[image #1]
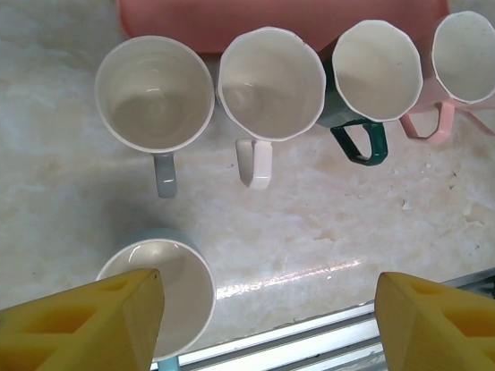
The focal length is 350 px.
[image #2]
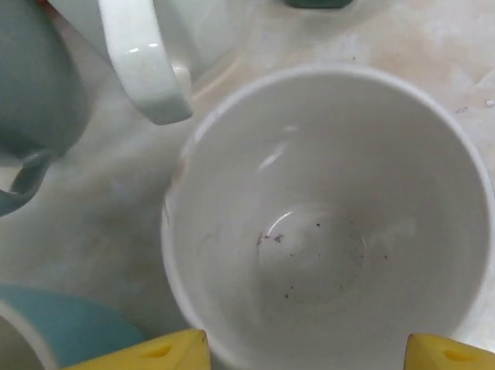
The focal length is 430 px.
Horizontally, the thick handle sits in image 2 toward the left.
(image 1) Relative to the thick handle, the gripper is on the left.
